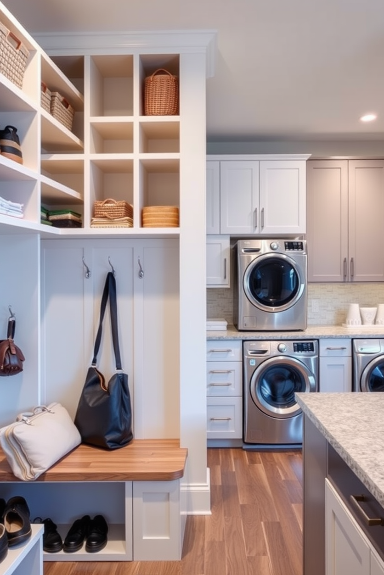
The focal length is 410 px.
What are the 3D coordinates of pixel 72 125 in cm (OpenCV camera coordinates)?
(-70, -95, 243)

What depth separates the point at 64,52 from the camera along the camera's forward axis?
221 centimetres

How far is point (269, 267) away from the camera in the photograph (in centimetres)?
337

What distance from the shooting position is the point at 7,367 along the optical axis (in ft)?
6.12

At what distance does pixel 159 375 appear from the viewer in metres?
2.31

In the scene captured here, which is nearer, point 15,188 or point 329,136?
point 15,188

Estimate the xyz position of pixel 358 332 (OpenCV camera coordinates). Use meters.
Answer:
(1.41, 0.38, 3.42)

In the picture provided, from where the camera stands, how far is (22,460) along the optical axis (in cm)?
181

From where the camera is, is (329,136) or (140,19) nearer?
(140,19)

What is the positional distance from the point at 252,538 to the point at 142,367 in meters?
1.07

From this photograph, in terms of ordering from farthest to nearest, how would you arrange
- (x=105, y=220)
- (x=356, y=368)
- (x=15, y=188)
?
(x=356, y=368) → (x=105, y=220) → (x=15, y=188)

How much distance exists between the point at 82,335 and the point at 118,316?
9.3 inches

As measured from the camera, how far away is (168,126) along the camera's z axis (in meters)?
2.26

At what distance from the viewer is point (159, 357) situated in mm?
2312

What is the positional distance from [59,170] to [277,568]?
2357mm

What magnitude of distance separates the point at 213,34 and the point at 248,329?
2.09 meters

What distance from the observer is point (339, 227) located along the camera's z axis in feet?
11.9

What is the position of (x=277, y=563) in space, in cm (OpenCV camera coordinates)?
(40, 131, 191)

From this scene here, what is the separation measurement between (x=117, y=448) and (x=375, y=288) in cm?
294

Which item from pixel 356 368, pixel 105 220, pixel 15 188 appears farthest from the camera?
pixel 356 368

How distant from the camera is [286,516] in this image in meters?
2.31

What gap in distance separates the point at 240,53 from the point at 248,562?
8.80ft
